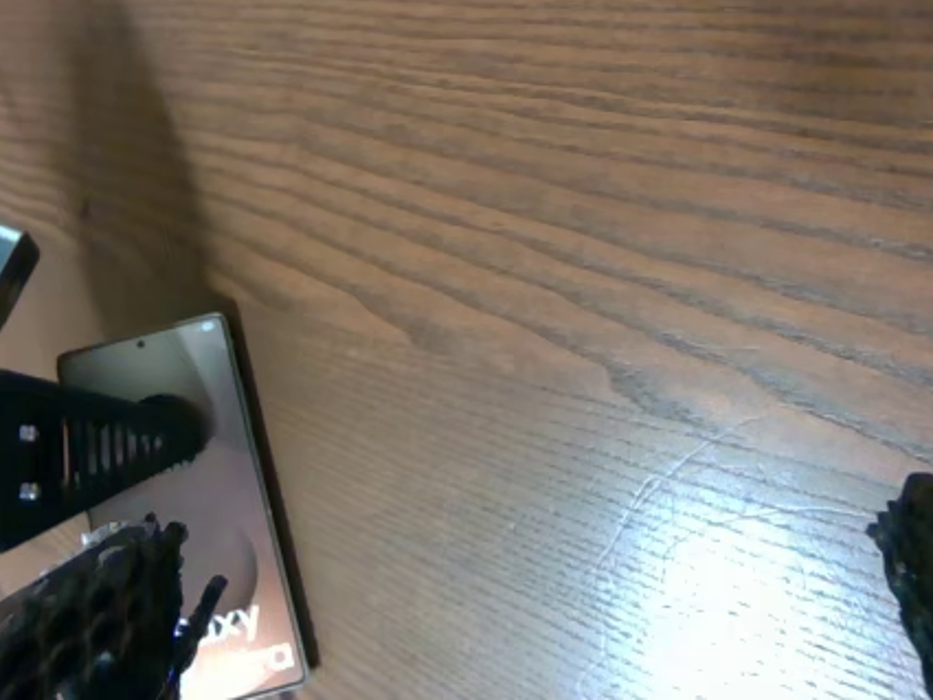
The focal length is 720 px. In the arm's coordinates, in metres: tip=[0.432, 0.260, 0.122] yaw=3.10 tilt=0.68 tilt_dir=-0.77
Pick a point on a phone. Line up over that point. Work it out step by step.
Phone: at (209, 494)
Going straight down, the gripper lands at: (740, 425)
Gap right in the image ≈ -0.226 m
Gap up in the image ≈ -0.049 m
Image right, in the arm's axes = (cos(yaw), sin(yaw)) = (cos(3.10), sin(3.10)) = (-0.999, 0.042)
Image up, in the arm's axes = (-sin(yaw), cos(yaw)) = (-0.042, -0.999)
Move = gap right · image right + gap up · image up = -0.226 · (-0.999, 0.042) + (-0.049) · (-0.042, -0.999) = (0.228, 0.039) m
Target = tip + move = (0.432, 0.260) + (0.228, 0.039) = (0.660, 0.299) m
Length of the move = √(0.228² + 0.039²) = 0.231 m
Lined up before the move (within 0.02 m)? 0.231 ≥ 0.02, so no
